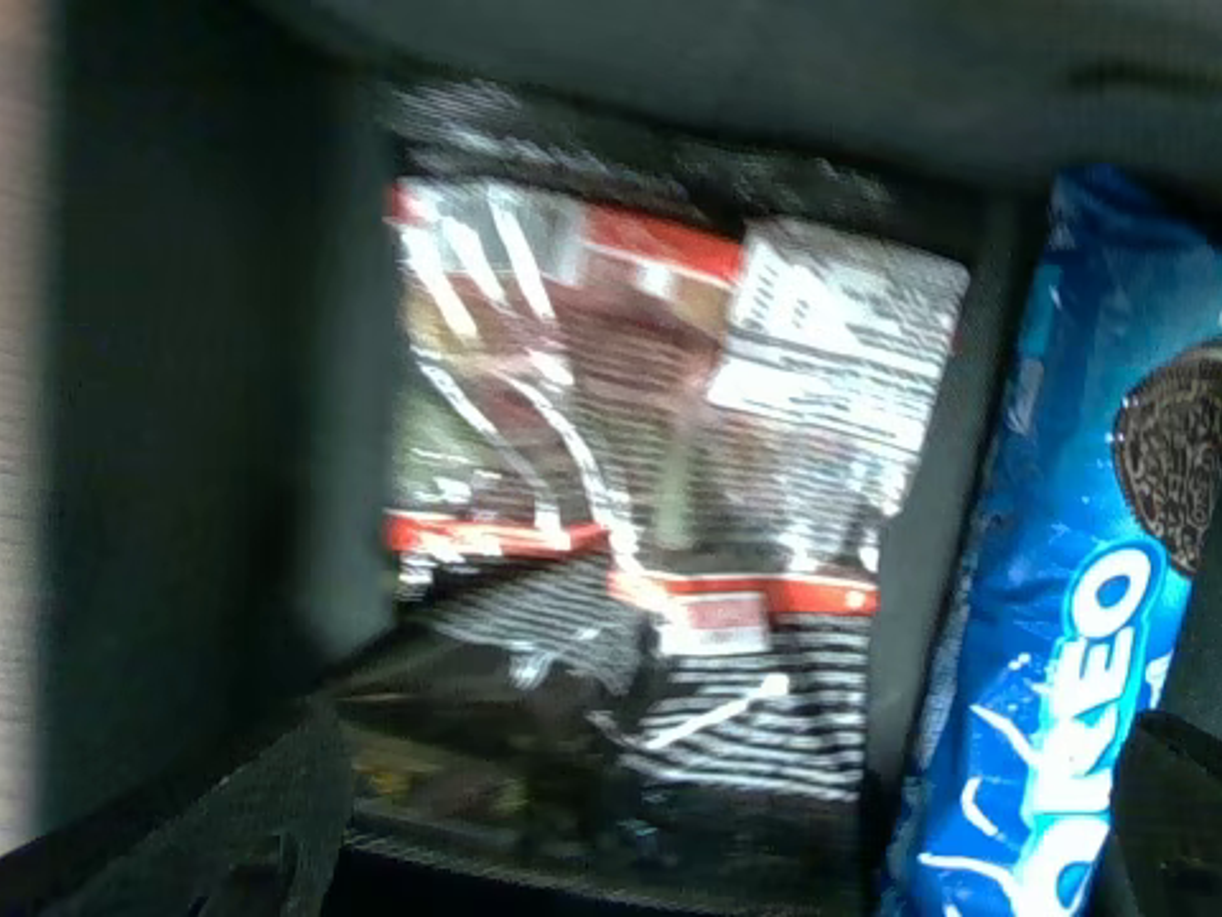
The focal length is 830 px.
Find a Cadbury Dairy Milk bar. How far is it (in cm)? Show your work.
Position in the image: (1151, 296)
Opposite edges: (974, 535), (1191, 591)
Size in the image = sqrt((1191 - 974)^2 + (591 - 535)^2) = 224 px
Physical size ≈ 4.0 cm
Distance = focal length * physical size / size in the image = 830 * 4.0 / 224 = 14.8 cm
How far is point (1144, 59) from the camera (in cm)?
10.2
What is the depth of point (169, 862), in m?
0.067
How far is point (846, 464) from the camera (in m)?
0.174
